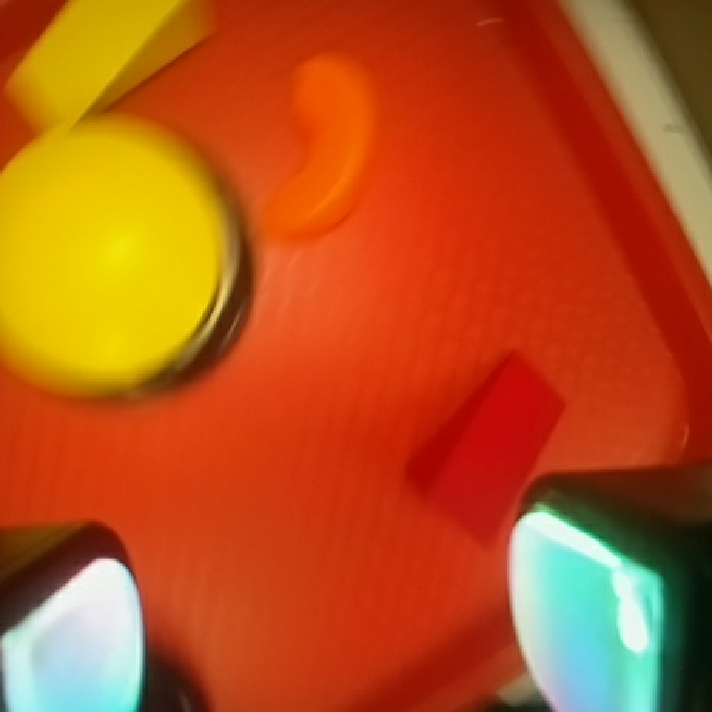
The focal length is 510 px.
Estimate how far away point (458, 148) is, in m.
0.185
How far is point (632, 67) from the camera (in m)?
0.195
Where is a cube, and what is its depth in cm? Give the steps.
Location: (489, 443)
Endpoints: (441, 511), (545, 381)
Size in the image = √((545 - 441)² + (511 - 381)²) = 166 px
True size ≈ 6.1 cm
Distance from the camera = focal length × true size / size in the image = 510 × 6.1 / 166 = 18.7 cm
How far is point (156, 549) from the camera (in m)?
0.180
